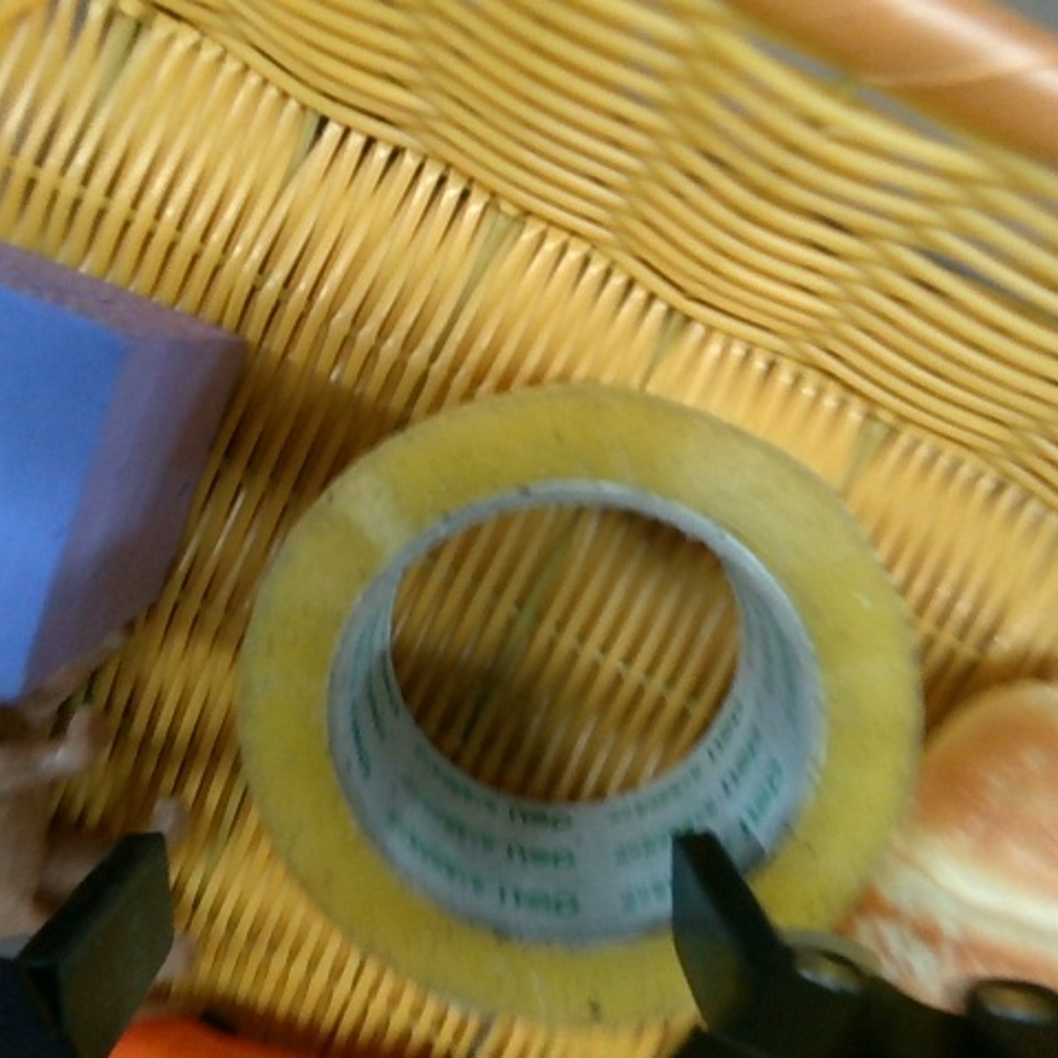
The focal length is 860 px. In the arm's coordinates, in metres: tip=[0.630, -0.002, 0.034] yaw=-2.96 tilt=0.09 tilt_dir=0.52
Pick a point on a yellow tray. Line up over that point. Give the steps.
Yellow tray: at (441, 203)
Going straight down, the gripper lands at: (423, 842)
Error right in the image ≈ 0.002 m
Error up in the image ≈ 0.125 m
Image right, in the arm's axes = (cos(yaw), sin(yaw)) = (cos(-2.96), sin(-2.96)) = (-0.984, -0.181)
Image up, in the arm's axes = (-sin(yaw), cos(yaw)) = (0.181, -0.984)
Move = error right · image right + error up · image up = 0.002 · (-0.984, -0.181) + 0.125 · (0.181, -0.984) = (0.021, -0.123) m
Goal = tip + move = (0.630, -0.002) + (0.021, -0.123) = (0.651, -0.125) m
Distance to move = √(0.021² + (-0.123)²) = 0.125 m
Lined up to begin with (within 0.02 m)? 0.125 ≥ 0.02, so no
